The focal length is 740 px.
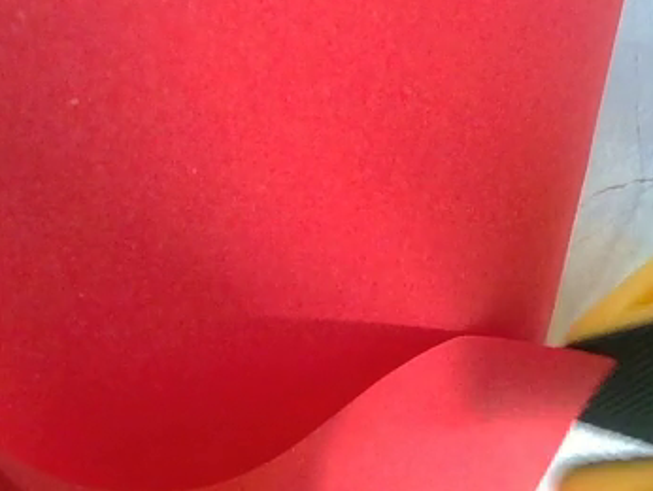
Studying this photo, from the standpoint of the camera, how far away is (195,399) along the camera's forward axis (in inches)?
2.78

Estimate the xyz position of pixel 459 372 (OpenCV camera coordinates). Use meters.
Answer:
(0.018, 0.017, 0.099)

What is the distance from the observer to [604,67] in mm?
109

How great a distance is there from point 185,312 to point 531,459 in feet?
0.23

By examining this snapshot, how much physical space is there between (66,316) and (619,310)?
0.08 meters

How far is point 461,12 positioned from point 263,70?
0.03m

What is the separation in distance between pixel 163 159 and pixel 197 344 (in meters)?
0.02

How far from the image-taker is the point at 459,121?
0.09 metres

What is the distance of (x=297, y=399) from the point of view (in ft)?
0.26

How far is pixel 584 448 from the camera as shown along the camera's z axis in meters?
0.13

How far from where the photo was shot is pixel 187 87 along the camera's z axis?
6.4cm

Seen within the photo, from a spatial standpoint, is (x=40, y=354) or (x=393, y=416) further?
(x=393, y=416)

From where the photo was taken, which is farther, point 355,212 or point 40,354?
point 355,212

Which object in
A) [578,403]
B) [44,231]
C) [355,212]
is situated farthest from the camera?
[578,403]

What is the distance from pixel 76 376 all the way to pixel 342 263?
31mm

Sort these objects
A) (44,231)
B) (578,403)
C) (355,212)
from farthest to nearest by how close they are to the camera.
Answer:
(578,403) → (355,212) → (44,231)

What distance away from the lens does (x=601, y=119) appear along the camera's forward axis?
0.11 meters

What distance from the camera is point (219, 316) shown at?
71mm

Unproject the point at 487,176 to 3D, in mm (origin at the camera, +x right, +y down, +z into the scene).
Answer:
(20, -8, 95)

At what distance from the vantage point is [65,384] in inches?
2.40

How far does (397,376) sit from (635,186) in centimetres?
6.0

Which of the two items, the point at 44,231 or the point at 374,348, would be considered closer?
the point at 44,231

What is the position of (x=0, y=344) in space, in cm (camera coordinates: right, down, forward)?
(-2.5, 0.8, 5.7)
